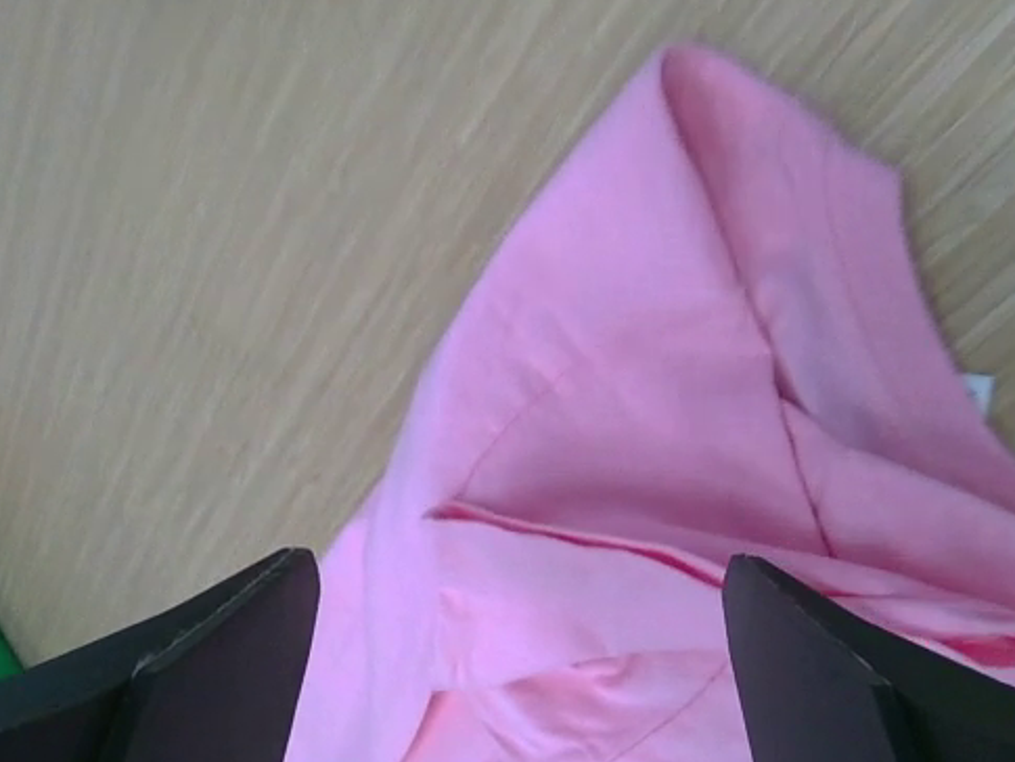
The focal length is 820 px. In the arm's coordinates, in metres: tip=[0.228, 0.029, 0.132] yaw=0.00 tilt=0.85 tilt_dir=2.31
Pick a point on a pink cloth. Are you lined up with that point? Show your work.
Pink cloth: pixel (691, 369)
Spot straight below the gripper: (774, 442)
Gap right in the picture ~ -0.027 m
Gap up in the picture ~ 0.019 m
Picture right, in the arm's axes = (cos(yaw), sin(yaw)) = (cos(0.00), sin(0.00)) = (1.000, 0.000)
Picture up, in the arm's axes = (-sin(yaw), cos(yaw)) = (0.000, 1.000)
Move = gap right * picture right + gap up * picture up = -0.027 * (1.000, 0.000) + 0.019 * (0.000, 1.000) = (-0.027, 0.019) m
Target = tip + move = (0.228, 0.029) + (-0.027, 0.019) = (0.201, 0.048) m
Distance to move = sqrt((-0.027)**2 + 0.019**2) = 0.033 m
Lined up (within 0.02 m)? 0.033 >= 0.02, so no
